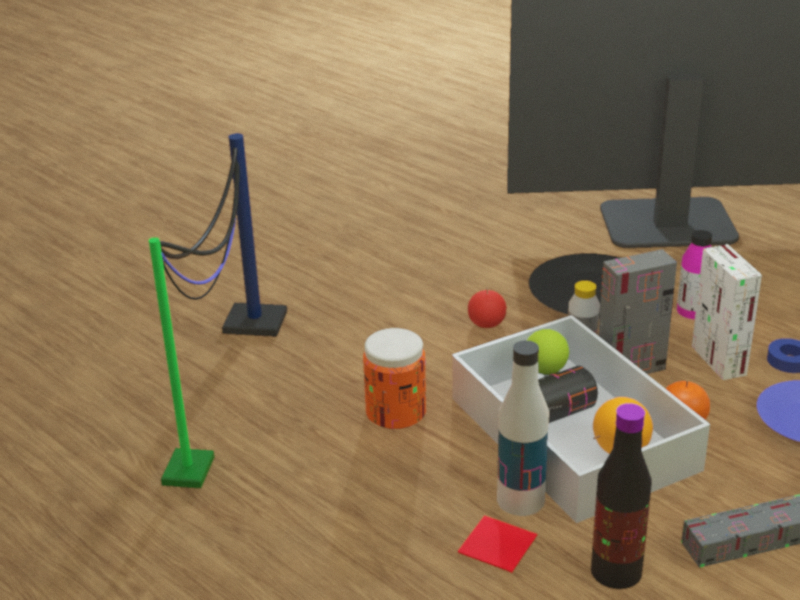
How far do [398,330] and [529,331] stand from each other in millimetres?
198

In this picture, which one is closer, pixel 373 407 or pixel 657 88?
pixel 373 407

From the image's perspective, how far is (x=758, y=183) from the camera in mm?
2105

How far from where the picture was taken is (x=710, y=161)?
2.081 meters

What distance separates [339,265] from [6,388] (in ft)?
1.905

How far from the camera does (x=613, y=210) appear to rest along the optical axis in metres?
2.176

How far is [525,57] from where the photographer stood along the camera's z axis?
1977 millimetres

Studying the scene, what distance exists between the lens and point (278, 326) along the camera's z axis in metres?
1.871

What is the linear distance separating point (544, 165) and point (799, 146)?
17.12 inches

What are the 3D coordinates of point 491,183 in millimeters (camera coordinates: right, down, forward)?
(174, -221, 2305)

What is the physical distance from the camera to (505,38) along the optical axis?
2996mm

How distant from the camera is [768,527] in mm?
1424

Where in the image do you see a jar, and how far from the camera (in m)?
(394, 378), 1.611 m

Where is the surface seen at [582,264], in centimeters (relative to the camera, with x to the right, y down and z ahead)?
(30.3, -5.9, 201.4)

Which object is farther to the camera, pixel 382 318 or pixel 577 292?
pixel 382 318

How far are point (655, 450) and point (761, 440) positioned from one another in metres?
0.204

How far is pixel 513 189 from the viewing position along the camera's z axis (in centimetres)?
210.1

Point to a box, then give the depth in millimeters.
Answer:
(638, 307), 1687 millimeters

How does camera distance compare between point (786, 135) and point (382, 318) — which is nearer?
point (382, 318)
